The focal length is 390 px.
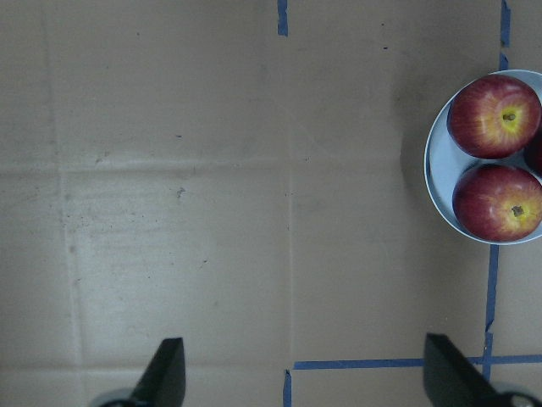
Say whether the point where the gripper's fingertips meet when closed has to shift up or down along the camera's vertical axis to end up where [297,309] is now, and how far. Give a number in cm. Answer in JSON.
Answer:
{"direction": "down", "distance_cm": 6.5}

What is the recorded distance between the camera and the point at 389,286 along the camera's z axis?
45.4 cm

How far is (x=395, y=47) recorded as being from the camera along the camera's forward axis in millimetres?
418

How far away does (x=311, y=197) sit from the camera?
1.443 ft

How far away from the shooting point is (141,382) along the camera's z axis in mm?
114

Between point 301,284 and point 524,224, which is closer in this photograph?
point 524,224

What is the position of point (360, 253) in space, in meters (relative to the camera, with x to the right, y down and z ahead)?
(0.100, 0.056, 0.449)

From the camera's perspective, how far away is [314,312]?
45.8cm

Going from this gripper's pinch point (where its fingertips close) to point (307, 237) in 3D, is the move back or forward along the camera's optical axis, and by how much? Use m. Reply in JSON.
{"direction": "forward", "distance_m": 0.286}

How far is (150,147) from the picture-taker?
431 millimetres

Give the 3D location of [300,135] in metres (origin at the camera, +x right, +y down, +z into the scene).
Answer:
(0.030, -0.075, 0.431)

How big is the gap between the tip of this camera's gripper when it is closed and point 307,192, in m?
0.29

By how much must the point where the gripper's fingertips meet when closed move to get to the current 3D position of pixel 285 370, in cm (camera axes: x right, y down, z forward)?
(0.4, 14.1, 30.8)

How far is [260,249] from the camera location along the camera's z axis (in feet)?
1.47

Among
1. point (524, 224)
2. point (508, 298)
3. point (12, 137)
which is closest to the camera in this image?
point (524, 224)

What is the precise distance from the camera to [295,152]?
433 mm

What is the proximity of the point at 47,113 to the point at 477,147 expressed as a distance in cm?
44.5

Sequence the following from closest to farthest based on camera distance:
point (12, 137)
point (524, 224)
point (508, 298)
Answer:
point (524, 224)
point (12, 137)
point (508, 298)

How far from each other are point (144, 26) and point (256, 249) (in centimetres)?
26.7

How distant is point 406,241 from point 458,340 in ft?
0.45

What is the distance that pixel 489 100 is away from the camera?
0.36 meters

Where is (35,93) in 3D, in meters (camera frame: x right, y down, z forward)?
(-0.256, -0.118, 0.422)

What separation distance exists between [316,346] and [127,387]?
0.759 feet

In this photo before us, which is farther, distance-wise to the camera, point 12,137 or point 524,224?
point 12,137

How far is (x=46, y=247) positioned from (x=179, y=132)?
0.20 m

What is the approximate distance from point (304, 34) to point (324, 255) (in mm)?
242
